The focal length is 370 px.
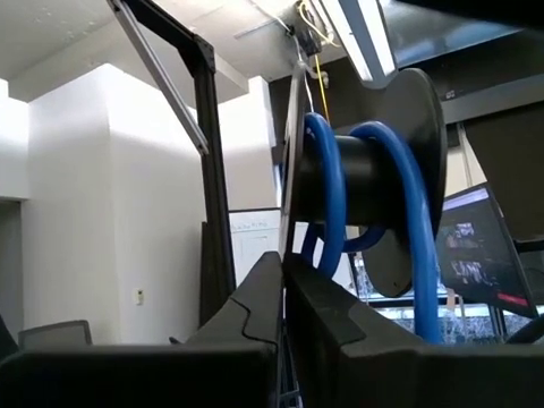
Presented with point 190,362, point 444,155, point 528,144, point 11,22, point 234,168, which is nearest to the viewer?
point 190,362

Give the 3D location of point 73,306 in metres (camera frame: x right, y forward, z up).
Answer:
(-1.543, 2.726, -0.796)

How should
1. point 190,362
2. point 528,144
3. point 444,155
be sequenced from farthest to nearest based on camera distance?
point 528,144, point 444,155, point 190,362

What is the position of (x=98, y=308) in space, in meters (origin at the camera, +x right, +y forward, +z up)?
(-1.298, 2.637, -0.782)

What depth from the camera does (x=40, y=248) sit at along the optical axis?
2.946 metres

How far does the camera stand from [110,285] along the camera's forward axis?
2620 millimetres

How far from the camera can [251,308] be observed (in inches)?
2.72

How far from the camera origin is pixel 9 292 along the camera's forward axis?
2905 mm

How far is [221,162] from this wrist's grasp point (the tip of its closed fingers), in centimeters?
61.9

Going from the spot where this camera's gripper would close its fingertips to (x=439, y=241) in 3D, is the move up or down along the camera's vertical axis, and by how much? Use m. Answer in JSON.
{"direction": "down", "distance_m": 0.110}

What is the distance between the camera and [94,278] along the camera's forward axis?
268.6cm

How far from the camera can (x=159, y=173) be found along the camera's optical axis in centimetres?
313.0

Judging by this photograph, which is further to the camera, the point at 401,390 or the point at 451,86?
the point at 451,86

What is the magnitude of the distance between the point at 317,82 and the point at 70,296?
290.9 centimetres

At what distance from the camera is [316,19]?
2721 mm

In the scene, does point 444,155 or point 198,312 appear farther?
point 198,312

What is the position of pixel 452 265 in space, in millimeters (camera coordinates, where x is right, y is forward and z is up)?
(580, 1214, -199)

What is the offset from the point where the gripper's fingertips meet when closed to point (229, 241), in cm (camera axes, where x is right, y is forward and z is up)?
(-8.5, 59.0, -5.4)

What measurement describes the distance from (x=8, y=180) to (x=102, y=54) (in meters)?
1.305

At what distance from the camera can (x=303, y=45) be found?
2.891 m

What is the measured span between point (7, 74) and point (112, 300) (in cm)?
212.6

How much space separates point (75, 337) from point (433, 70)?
3.553 metres

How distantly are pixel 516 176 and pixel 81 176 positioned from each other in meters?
3.426

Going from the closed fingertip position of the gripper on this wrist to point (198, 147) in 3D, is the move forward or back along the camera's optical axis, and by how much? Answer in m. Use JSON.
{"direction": "forward", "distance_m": 0.593}

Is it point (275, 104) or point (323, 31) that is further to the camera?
point (275, 104)

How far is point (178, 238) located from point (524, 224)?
2.743m

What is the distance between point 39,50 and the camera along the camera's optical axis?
2758mm
